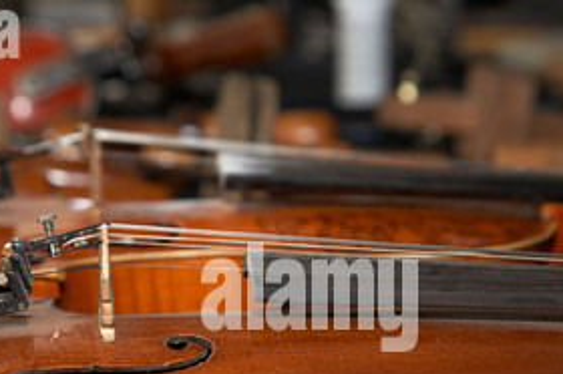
Prompt: Estimate the real-world distance between the violin bridge near (x=105, y=290) and the violin sound hole near (x=101, y=370). (Unit: meters)
Response: 0.031

